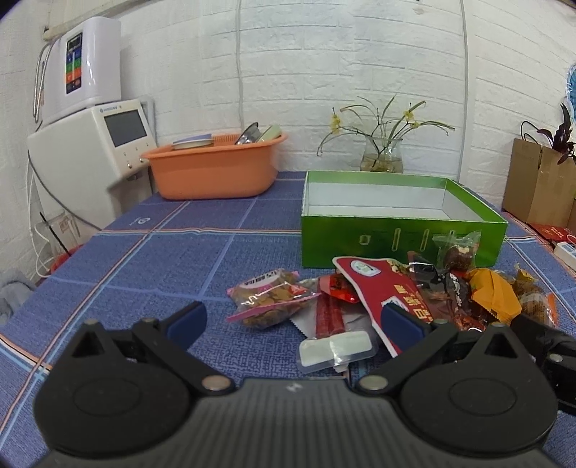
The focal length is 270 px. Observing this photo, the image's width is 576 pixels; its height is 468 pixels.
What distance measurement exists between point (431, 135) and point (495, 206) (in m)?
0.36

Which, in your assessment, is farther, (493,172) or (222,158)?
(493,172)

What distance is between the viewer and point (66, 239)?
0.52 metres

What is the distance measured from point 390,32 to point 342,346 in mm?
783

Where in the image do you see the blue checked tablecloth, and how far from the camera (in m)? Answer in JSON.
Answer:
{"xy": [151, 259], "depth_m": 0.349}

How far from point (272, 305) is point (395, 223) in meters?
0.17

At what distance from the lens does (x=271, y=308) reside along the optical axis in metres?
0.22

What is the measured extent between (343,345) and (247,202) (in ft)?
1.36

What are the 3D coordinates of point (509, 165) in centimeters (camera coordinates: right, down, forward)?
(72.9, -25.4, 67.7)

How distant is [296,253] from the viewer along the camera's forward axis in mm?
361

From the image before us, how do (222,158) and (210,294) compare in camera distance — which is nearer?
(210,294)

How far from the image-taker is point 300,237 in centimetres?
40.2

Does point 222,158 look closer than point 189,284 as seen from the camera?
No

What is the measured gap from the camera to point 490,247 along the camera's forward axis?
29.7 cm

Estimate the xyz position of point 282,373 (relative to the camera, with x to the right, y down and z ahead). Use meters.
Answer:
(-0.012, 0.108, 0.198)

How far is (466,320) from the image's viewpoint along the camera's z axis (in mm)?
196

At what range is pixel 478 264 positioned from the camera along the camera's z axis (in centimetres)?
31.2

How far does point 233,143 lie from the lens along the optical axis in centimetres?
71.8
